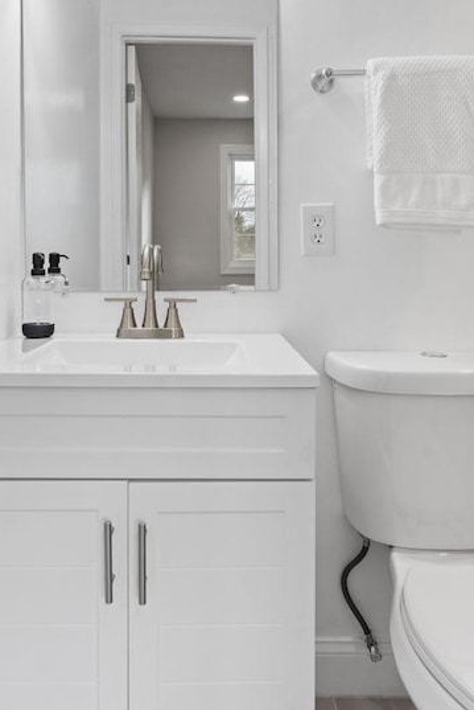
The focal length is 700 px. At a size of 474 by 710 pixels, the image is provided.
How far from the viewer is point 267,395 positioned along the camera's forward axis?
1117 mm

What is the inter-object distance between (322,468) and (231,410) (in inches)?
25.0

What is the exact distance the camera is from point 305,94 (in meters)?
1.60

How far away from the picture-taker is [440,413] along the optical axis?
144cm

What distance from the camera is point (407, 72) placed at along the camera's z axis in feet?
4.80

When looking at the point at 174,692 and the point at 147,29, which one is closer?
the point at 174,692

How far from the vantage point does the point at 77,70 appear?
158cm

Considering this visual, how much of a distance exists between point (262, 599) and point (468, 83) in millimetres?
1115

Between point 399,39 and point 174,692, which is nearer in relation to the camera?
point 174,692

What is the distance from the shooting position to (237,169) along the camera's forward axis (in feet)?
5.29

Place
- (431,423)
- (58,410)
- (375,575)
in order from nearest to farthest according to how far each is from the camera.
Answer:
(58,410), (431,423), (375,575)

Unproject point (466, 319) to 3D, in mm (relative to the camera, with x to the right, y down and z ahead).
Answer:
(544, -89, 1673)

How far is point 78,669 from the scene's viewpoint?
1147 mm

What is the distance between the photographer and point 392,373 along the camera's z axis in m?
1.43

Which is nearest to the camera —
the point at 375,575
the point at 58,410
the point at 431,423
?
the point at 58,410

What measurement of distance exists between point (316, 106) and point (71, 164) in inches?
23.6

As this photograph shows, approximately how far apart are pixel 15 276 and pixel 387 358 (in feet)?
2.84

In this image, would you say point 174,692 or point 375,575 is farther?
point 375,575

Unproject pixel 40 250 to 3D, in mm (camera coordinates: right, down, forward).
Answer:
(-471, -251, 1634)

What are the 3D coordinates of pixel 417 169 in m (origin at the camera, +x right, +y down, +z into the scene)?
(0.39, -0.40, 1.48)

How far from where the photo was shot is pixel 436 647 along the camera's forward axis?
3.52 feet

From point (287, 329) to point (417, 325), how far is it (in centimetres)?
31

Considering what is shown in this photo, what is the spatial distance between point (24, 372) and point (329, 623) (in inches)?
40.8
